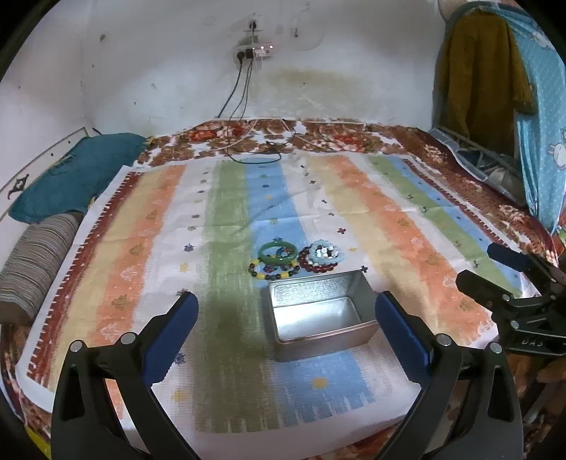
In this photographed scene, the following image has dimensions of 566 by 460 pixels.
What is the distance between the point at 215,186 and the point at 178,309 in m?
0.57

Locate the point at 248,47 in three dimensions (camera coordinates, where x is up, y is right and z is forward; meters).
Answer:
(0.828, -0.169, 0.697)

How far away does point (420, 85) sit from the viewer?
0.93 m

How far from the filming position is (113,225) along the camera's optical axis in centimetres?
45.6

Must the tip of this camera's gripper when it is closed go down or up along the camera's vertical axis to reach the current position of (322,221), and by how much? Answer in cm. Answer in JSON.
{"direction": "up", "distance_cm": 6.2}

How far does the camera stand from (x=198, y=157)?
2.554ft

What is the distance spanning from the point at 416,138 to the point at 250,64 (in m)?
0.97

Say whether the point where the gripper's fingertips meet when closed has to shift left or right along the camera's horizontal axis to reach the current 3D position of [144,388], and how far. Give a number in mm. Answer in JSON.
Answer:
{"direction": "left", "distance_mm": 45}

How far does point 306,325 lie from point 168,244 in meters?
0.32

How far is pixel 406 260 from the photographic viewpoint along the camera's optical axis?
0.41 meters

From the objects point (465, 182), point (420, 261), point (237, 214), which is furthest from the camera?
point (465, 182)

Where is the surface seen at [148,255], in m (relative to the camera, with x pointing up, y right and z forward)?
(-0.045, -0.288, 0.387)

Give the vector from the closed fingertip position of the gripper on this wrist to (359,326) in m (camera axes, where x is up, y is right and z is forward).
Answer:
(-0.078, 0.088, 0.107)

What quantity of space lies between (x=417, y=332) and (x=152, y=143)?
44.68 inches

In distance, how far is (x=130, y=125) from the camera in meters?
0.82

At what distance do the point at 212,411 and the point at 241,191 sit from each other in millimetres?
527

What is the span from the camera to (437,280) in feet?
1.21

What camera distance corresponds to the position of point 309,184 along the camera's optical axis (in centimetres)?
63.0

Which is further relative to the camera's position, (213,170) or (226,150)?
(226,150)

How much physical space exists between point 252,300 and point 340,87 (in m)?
1.11

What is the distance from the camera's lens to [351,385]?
0.730 feet

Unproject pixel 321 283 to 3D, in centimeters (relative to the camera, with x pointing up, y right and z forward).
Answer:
(-7.3, 5.0, 31.1)

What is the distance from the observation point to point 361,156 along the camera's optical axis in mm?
859

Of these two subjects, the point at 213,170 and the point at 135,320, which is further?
the point at 213,170

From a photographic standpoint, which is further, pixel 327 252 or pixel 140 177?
pixel 140 177

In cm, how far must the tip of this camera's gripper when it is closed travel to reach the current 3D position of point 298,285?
17.8

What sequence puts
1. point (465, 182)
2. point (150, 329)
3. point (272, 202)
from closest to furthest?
point (150, 329), point (272, 202), point (465, 182)
